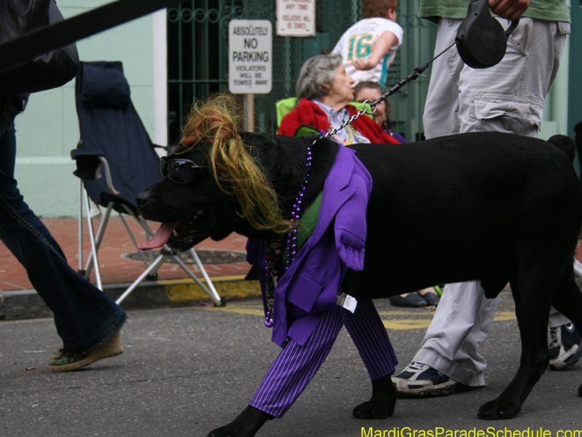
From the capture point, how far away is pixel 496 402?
2.97m

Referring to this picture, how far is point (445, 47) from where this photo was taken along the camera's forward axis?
3.58m

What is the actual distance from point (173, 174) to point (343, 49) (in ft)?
16.8

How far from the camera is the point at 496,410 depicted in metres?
2.95

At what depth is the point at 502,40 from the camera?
3157 millimetres

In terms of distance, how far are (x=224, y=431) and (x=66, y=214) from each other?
6661mm

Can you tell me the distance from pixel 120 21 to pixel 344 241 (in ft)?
3.56

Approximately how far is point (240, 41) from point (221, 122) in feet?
14.2

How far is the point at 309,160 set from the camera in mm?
2706

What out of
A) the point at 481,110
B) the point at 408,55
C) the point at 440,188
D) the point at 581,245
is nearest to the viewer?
the point at 440,188

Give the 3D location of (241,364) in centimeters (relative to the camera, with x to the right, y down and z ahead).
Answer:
(-23, 68, 394)

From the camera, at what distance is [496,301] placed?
3.46 meters

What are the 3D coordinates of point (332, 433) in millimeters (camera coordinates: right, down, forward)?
(142, 735, 2881)

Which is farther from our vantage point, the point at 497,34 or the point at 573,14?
the point at 573,14

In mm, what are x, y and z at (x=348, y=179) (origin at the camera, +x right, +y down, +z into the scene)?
(179, -122, 2617)

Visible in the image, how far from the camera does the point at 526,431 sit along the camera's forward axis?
2830mm

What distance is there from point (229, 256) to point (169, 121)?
9.87ft

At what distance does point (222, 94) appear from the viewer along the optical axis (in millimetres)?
2795

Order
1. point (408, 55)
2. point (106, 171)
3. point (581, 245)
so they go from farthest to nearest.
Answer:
point (408, 55), point (581, 245), point (106, 171)

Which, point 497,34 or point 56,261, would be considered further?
point 56,261

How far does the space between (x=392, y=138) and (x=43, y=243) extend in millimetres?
3164

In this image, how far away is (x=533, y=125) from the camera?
3.47 metres

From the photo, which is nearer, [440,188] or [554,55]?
[440,188]
